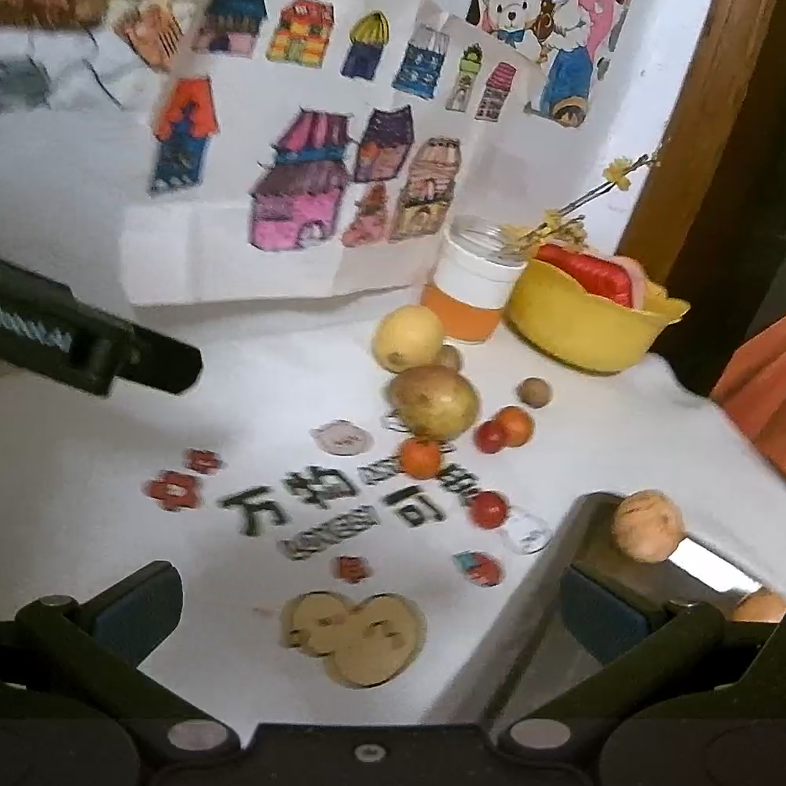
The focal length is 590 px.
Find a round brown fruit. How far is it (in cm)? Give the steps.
Location: (435, 400)
Opposite edges: (406, 370), (463, 432)
Apparent size = sqrt((463 - 406)^2 + (432 - 370)^2) = 84 px
Real size ≈ 5.8 cm
Distance = focal length * real size / apparent size = 590 * 5.8 / 84 = 40.7 cm
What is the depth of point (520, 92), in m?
0.492
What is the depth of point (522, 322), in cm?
59.7
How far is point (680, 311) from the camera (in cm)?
55.5
